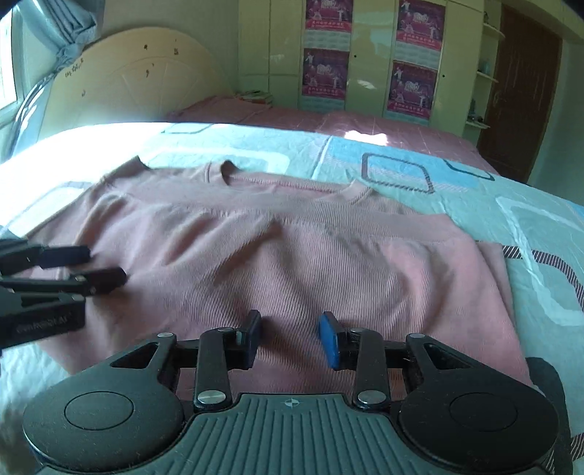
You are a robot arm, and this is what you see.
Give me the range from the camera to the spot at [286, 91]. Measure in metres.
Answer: It's roughly 2.191 metres from the lens.
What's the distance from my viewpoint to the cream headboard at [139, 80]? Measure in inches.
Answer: Close to 43.5 inches.
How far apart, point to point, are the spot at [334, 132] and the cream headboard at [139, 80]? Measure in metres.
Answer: That's roughly 1.113 metres.
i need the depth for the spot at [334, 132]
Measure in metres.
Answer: Estimated at 1.221 metres.
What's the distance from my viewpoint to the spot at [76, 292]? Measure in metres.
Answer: Roughly 0.131 metres from the viewpoint.
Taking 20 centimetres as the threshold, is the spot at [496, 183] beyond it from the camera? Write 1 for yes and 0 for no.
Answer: 1
